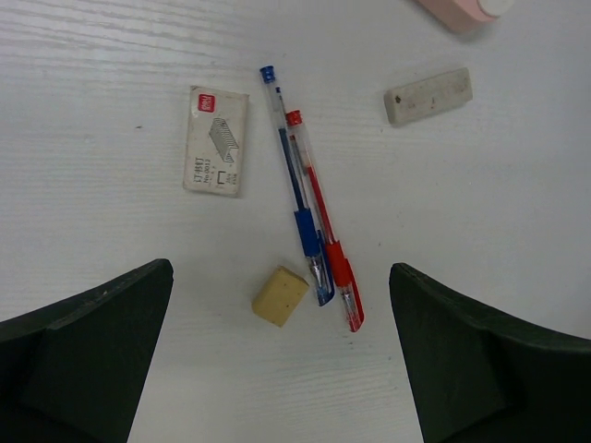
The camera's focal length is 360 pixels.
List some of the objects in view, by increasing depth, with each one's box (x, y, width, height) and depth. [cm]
1. white staple box: [183, 87, 65, 110], 18.9 cm
2. yellow eraser: [252, 267, 56, 61], 22.1 cm
3. blue pen: [260, 66, 74, 240], 22.3 cm
4. red pen: [286, 111, 79, 221], 23.3 cm

